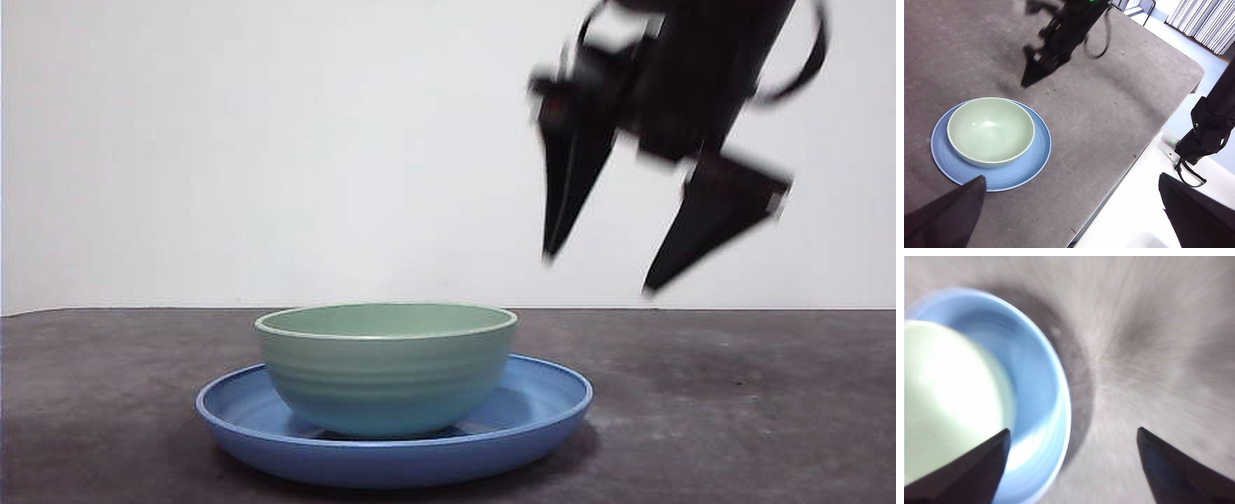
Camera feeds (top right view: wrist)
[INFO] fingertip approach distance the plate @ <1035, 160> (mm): 279
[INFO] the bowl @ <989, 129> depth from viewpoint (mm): 445
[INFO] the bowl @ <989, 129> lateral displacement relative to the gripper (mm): left by 160
